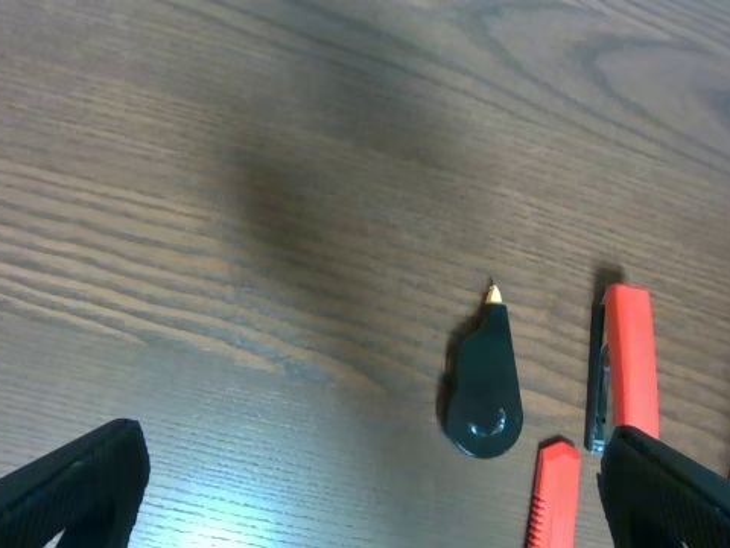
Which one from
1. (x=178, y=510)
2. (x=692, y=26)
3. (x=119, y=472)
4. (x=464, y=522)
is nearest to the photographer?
(x=119, y=472)

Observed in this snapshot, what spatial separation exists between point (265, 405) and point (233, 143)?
155mm

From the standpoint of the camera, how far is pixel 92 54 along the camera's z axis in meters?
0.294

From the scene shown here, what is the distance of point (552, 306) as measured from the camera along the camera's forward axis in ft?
1.022

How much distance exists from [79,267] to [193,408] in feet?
0.330

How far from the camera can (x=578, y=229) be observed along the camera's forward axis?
323mm

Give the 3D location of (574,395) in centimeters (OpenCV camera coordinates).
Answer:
(13.0, 7.5, 30.5)

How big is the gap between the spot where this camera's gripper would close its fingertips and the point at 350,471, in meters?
0.199

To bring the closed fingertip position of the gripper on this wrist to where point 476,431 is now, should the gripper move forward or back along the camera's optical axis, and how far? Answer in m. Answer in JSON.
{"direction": "forward", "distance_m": 0.178}

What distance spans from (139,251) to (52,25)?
14.8 cm

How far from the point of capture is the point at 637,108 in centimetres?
34.5

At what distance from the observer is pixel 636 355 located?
0.910 ft

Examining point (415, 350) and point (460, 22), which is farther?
point (460, 22)

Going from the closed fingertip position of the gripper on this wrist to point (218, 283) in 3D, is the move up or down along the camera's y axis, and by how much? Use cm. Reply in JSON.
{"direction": "up", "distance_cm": 2.8}

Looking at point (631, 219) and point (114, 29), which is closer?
point (114, 29)

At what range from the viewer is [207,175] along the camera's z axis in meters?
0.293

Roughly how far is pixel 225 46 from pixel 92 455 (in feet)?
0.944

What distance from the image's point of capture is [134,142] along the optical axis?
28.9 cm

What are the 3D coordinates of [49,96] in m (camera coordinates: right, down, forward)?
(-0.183, -0.103, 0.287)

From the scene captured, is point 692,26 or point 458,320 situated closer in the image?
point 458,320

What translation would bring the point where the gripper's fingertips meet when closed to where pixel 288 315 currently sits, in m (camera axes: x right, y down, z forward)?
(-0.045, -0.010, 0.191)

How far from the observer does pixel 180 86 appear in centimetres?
29.9

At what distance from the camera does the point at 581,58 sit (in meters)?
0.345

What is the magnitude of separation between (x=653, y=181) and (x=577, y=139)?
62 millimetres

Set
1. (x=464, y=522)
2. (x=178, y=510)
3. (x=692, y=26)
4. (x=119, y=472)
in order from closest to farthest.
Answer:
1. (x=119, y=472)
2. (x=178, y=510)
3. (x=464, y=522)
4. (x=692, y=26)

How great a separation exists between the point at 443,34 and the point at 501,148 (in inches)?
3.44

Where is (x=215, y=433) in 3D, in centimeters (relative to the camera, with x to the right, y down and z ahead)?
(-8.2, 8.7, 27.1)
